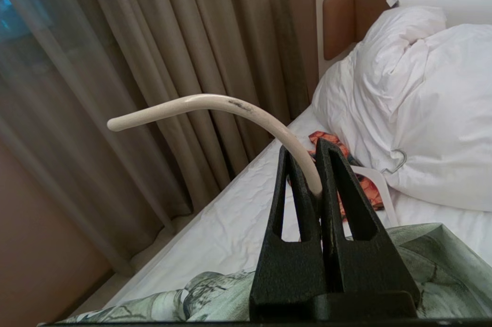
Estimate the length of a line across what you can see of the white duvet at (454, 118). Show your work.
Real size ≈ 56.7 cm
Edge pixels: (438, 203), (473, 24)
Apparent size = sqrt((473 - 438)^2 + (203 - 24)^2) = 182 px
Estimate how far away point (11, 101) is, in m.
1.16
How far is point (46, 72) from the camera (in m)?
1.22
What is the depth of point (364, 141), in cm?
104.1
